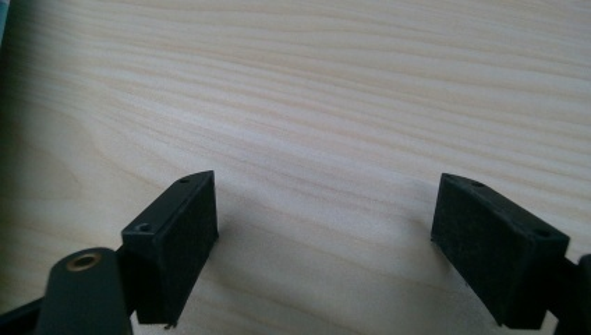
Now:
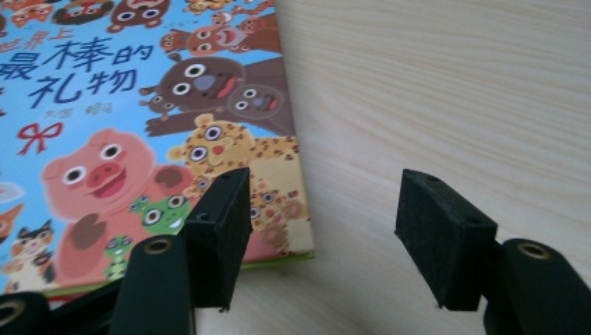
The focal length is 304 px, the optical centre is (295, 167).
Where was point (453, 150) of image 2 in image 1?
[291, 198]
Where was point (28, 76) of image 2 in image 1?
out of view
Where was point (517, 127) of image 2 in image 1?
[382, 146]
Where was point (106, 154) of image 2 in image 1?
out of view
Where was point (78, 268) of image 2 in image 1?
out of view
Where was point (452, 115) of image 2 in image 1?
[292, 137]
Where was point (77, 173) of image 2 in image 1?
out of view
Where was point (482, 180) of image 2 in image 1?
[332, 248]
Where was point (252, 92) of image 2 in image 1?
out of view
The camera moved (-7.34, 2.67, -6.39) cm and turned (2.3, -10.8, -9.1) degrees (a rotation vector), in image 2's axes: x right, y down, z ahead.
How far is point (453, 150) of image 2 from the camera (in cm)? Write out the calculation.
Same point in image 1: (291, 198)
Lens distortion: small
Corrected for the turn = (291, 198) rotated by (-2.3, 10.8, 9.1) degrees = (343, 214)
Disparity in x = 343 - 453 = -110 px
Pixels from centre = 343 - 295 = 48 px
Depth = (focal length · move right - pixels from centre · move ahead) / disparity = (304 · (-7.34) - 48 · (-6.39)) / (-110) = (-2231.36 - (-306.72)) / (-110) = -1924.64 / (-110) = 17.5 cm
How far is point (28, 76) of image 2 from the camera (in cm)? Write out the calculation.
Same point in image 1: out of view, so can't triangulate
Depth ≈ 18.5 cm
